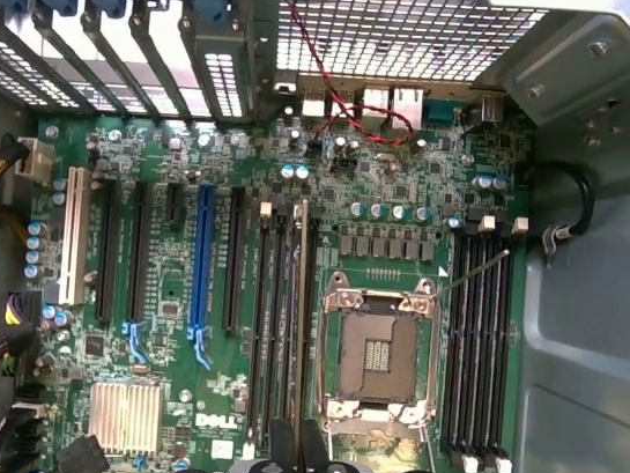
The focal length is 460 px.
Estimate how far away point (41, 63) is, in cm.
22.4
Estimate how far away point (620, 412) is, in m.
0.210
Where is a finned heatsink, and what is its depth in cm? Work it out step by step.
Location: (125, 416)
Opposite edges: (90, 415), (161, 420)
Size in the image = √((161 − 90)² + (420 − 415)²) = 71 px
True size ≈ 4.5 cm
Depth = focal length × true size ÷ size in the image = 460 × 4.5 ÷ 71 = 29.2 cm
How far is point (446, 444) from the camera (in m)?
0.283
